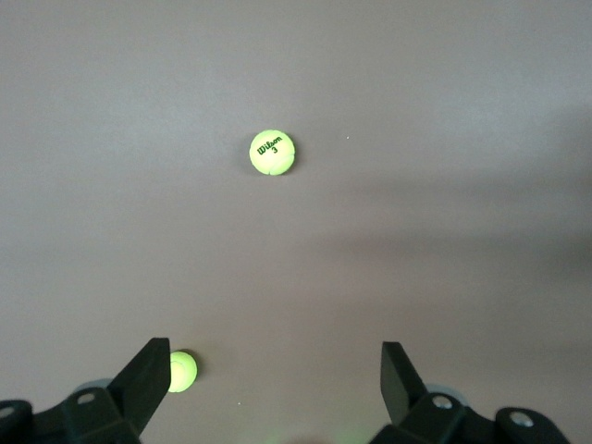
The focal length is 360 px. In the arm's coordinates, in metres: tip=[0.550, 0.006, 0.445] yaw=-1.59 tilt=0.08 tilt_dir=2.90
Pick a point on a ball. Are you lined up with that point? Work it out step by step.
Ball: at (272, 152)
Where the gripper would land: (297, 218)
Offset right in the picture ~ -0.034 m
Offset up in the picture ~ 0.107 m
Picture right, in the arm's axes = (cos(yaw), sin(yaw)) = (cos(-1.59), sin(-1.59)) = (-0.019, -1.000)
Picture up, in the arm's axes = (-sin(yaw), cos(yaw)) = (1.000, -0.019)
Move = offset right * picture right + offset up * picture up = -0.034 * (-0.019, -1.000) + 0.107 * (1.000, -0.019) = (0.108, 0.032) m
Target = tip + move = (0.550, 0.006) + (0.108, 0.032) = (0.658, 0.038) m
Distance to move = sqrt(0.108**2 + 0.032**2) = 0.113 m
Lined up (within 0.02 m)? 0.113 >= 0.02, so no
